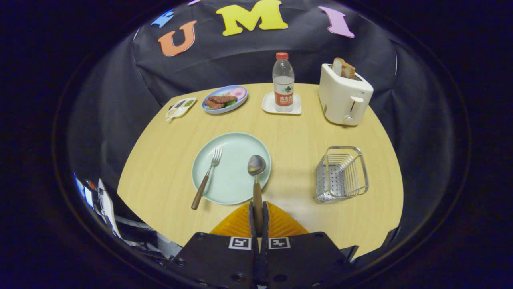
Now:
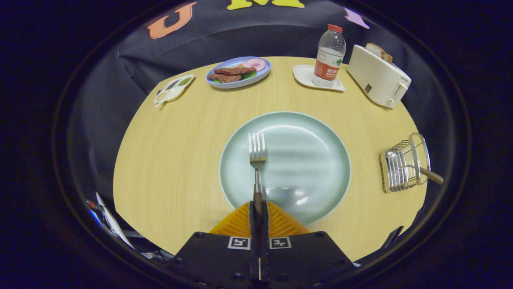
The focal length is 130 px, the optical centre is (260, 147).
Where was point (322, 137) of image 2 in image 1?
[259, 150]
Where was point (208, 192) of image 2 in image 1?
[187, 178]
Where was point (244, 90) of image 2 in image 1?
[225, 115]
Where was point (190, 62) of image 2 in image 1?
[196, 84]
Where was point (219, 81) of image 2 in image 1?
[209, 107]
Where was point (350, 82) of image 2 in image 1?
[315, 104]
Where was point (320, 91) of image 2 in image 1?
[278, 116]
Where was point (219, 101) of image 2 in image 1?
[207, 123]
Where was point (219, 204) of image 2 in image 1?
[190, 185]
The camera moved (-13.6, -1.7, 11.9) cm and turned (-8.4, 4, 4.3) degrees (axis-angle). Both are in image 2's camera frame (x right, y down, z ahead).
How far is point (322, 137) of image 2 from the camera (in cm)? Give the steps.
Same point in image 1: (259, 150)
Lens distortion: too large to triangulate
Depth: about 21.0 cm
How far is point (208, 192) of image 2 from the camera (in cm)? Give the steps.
Same point in image 1: (187, 178)
Lens distortion: too large to triangulate
Depth: about 19.8 cm
